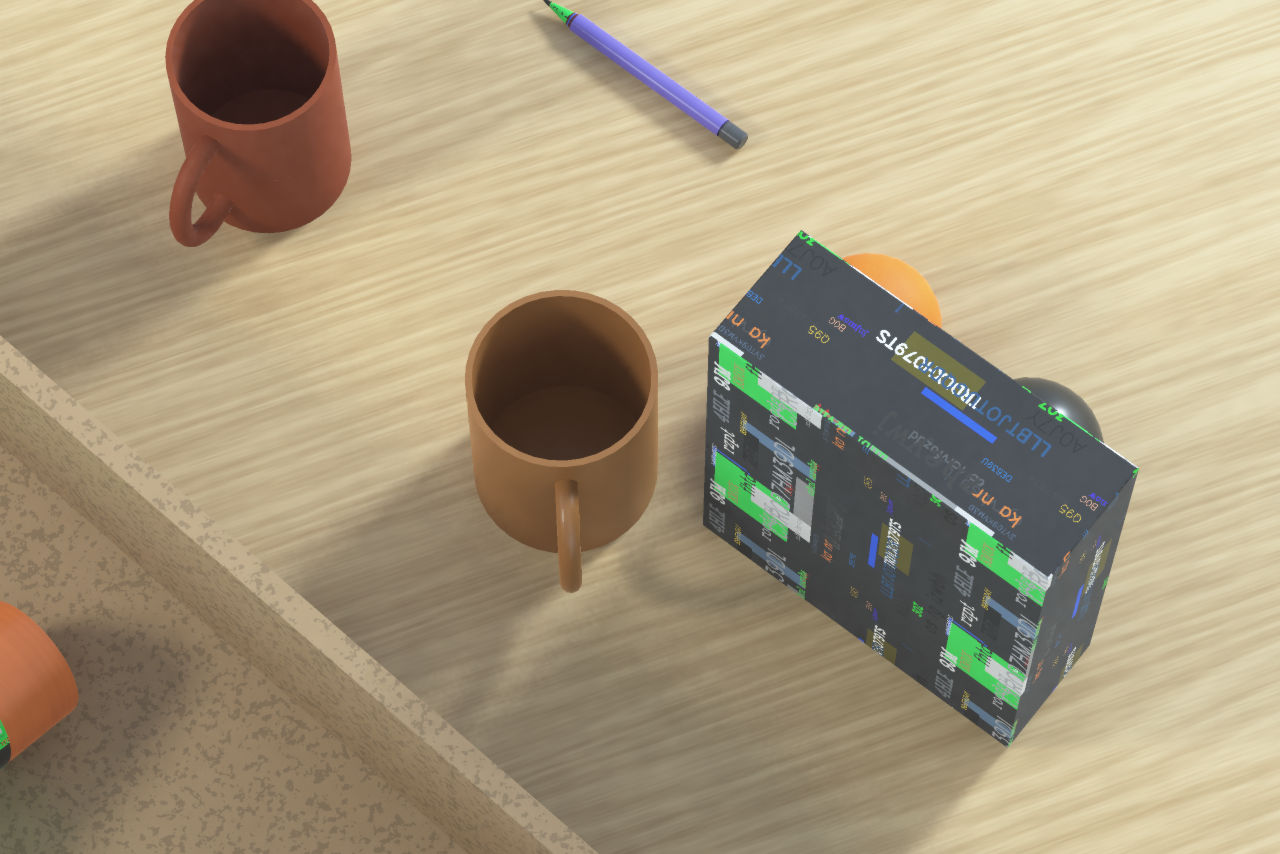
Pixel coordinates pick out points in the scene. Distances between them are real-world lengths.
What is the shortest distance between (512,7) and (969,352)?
395mm

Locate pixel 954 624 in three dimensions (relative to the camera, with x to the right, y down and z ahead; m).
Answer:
(0.133, 0.084, 1.791)

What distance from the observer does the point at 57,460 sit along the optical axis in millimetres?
1860

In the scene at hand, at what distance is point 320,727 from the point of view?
1871 millimetres

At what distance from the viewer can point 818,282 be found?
172.8 cm

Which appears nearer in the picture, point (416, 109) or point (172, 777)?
point (172, 777)

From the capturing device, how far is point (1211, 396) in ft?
6.350

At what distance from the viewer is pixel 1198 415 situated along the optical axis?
1.932 meters

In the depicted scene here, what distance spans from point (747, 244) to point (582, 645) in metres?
0.212

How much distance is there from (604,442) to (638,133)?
0.525 feet

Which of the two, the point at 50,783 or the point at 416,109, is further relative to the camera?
the point at 416,109

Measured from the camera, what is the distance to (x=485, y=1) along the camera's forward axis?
79.38 inches

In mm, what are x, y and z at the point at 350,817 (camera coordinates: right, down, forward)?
(-127, 171, 1855)

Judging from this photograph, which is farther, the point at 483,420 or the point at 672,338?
the point at 672,338

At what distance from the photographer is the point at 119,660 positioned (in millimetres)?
1883

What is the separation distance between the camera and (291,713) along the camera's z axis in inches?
73.76

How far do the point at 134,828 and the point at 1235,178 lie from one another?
0.592 meters
